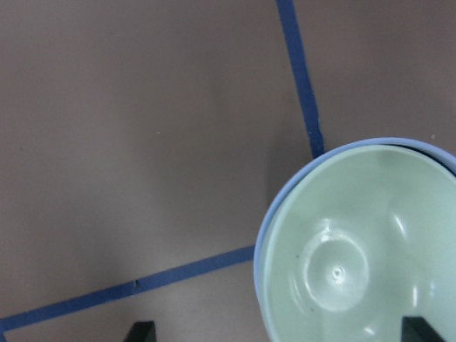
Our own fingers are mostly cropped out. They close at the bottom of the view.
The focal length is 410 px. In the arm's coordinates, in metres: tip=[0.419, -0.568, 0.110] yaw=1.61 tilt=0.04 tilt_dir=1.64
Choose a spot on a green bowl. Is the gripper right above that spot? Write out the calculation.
Green bowl: pixel (378, 239)
Where the gripper would land: (256, 248)
Error right in the picture: about 0.078 m
Error up in the picture: about 0.007 m
Picture right, in the arm's axes = (cos(yaw), sin(yaw)) = (cos(1.61), sin(1.61)) = (-0.039, 0.999)
Picture up, in the arm's axes = (-sin(yaw), cos(yaw)) = (-0.999, -0.039)
Move = error right * picture right + error up * picture up = 0.078 * (-0.039, 0.999) + 0.007 * (-0.999, -0.039) = (-0.010, 0.078) m
Target = tip + move = (0.419, -0.568) + (-0.010, 0.078) = (0.409, -0.490) m
Distance to move = sqrt((-0.010)^2 + 0.078^2) = 0.079 m
Lined up (within 0.02 m)? 0.079 >= 0.02, so no
